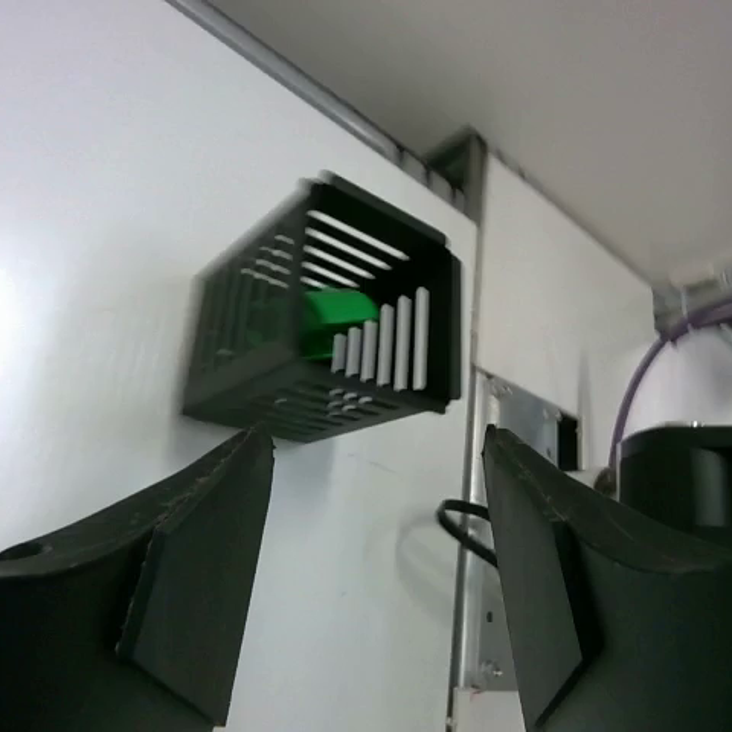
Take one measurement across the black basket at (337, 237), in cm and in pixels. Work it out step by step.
Actual size ~ 12.3 cm
Edge pixels: (201, 292), (459, 329)
Apparent size = sqrt((459 - 201)**2 + (329 - 292)**2) = 261 px
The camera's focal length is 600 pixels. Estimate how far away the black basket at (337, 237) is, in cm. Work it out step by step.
Depth = focal length * actual size / apparent size = 600 * 12.3 / 261 = 28.3 cm
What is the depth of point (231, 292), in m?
0.258
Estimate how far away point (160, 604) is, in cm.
8.2
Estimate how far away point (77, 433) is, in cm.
24.6
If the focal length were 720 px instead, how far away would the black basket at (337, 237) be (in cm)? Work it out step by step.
Depth = focal length * actual size / apparent size = 720 * 12.3 / 261 = 33.9 cm
